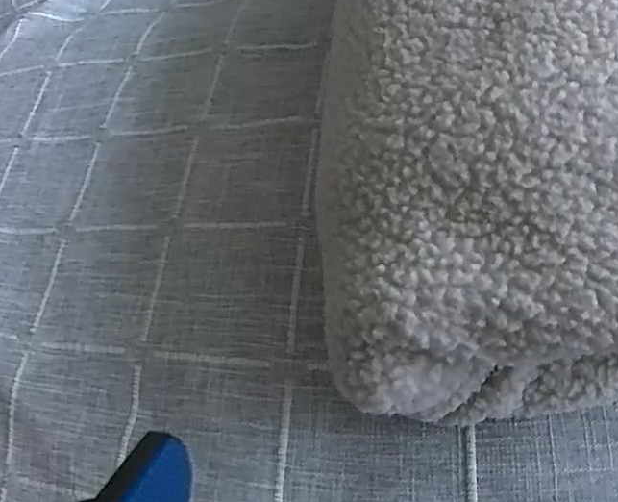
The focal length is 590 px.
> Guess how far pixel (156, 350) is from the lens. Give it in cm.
Approximately 26.7 centimetres.
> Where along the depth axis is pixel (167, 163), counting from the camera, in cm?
33.6 centimetres, roughly.
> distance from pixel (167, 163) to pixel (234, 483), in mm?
About 187 millimetres.
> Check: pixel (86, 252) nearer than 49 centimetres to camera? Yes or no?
yes
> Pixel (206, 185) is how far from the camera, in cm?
The camera is 31.9 centimetres from pixel (206, 185).
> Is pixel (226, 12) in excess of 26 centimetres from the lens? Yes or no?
yes
